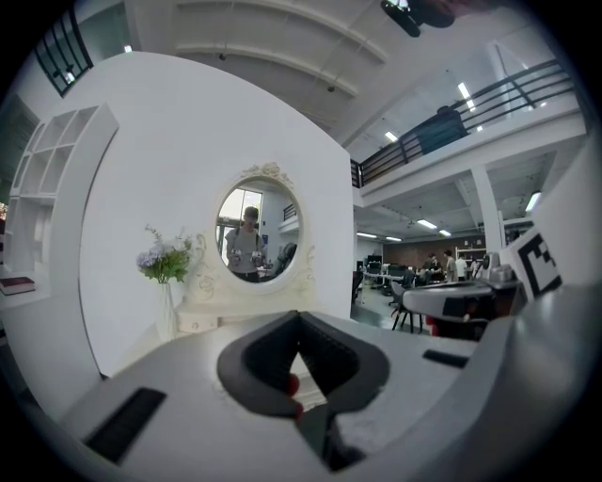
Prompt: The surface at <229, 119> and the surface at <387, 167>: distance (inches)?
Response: 122.0 inches

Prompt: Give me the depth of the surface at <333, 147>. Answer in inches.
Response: 39.1 inches

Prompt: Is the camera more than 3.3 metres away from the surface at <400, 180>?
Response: Nope

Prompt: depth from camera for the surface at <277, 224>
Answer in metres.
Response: 0.761 metres

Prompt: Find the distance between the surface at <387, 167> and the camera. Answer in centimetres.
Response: 255.6 centimetres

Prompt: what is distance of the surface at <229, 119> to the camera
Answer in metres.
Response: 0.636 metres

